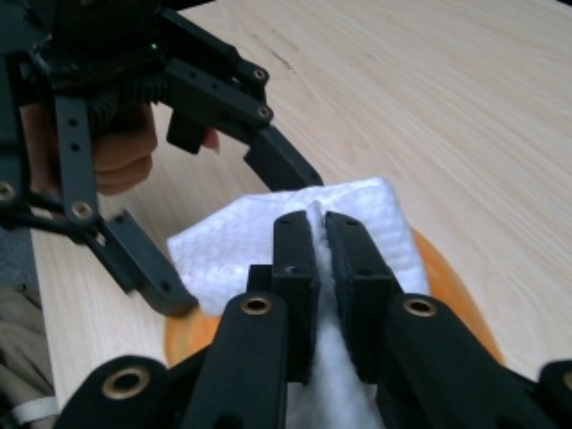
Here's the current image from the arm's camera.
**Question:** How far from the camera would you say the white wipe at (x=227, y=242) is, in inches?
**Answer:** 4.7in

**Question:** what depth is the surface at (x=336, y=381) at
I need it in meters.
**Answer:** 0.076m

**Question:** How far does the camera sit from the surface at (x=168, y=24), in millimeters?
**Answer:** 174mm

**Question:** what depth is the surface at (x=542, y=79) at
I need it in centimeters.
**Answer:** 36.2cm

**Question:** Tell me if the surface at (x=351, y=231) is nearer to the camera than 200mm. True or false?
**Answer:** True

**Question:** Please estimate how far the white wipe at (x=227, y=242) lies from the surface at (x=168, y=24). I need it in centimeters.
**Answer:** 11.5cm

